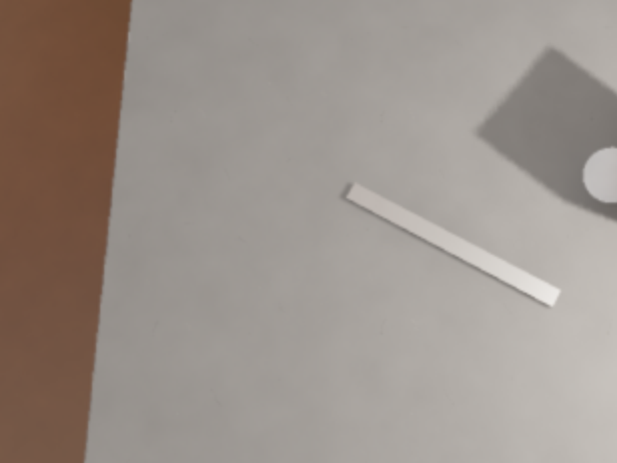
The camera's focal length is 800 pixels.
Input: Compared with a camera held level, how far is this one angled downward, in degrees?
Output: 75
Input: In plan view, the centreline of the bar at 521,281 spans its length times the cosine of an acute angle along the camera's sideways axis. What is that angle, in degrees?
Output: 30
